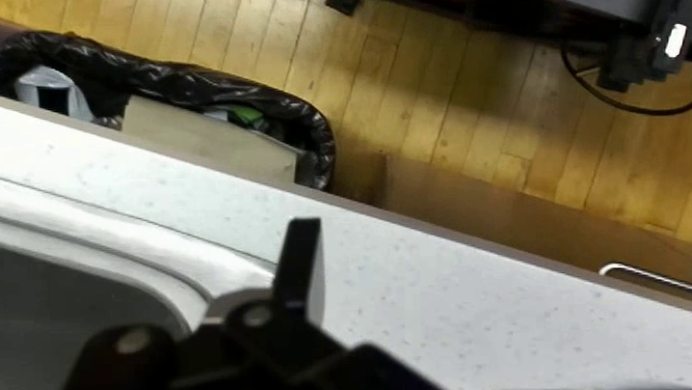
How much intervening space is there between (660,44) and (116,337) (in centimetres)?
38.6

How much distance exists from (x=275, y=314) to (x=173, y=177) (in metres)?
0.258

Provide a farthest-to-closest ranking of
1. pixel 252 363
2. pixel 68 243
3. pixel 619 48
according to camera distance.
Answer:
1. pixel 619 48
2. pixel 68 243
3. pixel 252 363

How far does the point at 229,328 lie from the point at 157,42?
1.232m

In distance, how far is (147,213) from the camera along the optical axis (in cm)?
36.9

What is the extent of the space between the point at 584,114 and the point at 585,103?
0.019 meters

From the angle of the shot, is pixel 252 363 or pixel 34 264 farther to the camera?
pixel 34 264

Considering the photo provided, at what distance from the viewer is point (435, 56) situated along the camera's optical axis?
1249 millimetres

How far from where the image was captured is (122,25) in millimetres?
1267

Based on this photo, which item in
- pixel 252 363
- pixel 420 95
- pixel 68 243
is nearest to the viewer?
pixel 252 363

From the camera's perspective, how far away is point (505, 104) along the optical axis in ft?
4.124

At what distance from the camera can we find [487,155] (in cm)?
127.3

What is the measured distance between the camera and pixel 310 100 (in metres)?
1.273

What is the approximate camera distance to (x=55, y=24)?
127.4 cm

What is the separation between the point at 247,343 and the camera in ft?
0.364

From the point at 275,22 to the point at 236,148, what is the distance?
0.576m

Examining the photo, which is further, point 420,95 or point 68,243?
point 420,95

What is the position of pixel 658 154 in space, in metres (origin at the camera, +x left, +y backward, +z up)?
(-0.569, -1.261, 0.073)

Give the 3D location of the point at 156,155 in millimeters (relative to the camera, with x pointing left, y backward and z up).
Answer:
(95, -361, 20)

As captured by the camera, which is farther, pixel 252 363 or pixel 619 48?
pixel 619 48

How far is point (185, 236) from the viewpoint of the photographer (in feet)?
1.215

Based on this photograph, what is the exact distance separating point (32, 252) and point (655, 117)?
3.748ft

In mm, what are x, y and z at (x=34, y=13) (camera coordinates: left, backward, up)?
(551, -1271, 323)
